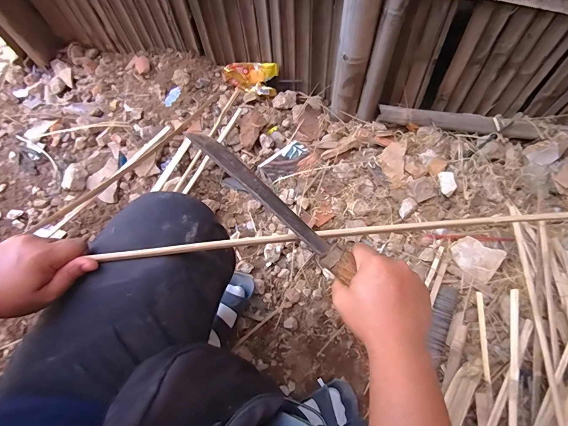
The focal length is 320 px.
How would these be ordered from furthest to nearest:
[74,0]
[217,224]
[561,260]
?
[74,0], [561,260], [217,224]

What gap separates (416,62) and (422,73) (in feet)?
0.10

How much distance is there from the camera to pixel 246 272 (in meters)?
0.79

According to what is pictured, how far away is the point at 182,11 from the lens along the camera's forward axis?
2.770 feet

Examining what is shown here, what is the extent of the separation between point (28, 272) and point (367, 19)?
70.9cm

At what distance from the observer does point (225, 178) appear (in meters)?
0.89

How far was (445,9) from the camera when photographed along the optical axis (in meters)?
0.65

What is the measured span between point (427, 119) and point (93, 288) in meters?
0.82

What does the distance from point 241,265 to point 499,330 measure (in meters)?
0.61

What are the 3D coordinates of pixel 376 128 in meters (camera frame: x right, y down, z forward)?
(0.254, -0.231, 0.858)

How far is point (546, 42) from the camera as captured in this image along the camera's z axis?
665mm

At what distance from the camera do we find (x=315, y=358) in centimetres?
71.9

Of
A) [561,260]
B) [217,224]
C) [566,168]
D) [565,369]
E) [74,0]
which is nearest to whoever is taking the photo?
[217,224]

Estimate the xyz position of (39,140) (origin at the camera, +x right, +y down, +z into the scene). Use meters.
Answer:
(-0.705, -0.209, 0.948)

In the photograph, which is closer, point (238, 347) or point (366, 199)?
point (238, 347)

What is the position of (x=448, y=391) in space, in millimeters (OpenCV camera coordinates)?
(342, 370, 647)

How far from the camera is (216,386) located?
35.4 centimetres

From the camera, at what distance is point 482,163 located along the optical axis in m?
0.81

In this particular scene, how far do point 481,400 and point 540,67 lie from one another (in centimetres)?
74.1

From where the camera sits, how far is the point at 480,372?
63.0 cm

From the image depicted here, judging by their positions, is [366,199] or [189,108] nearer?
[366,199]

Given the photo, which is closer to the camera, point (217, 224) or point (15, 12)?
point (217, 224)

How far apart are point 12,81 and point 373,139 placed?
1.14m
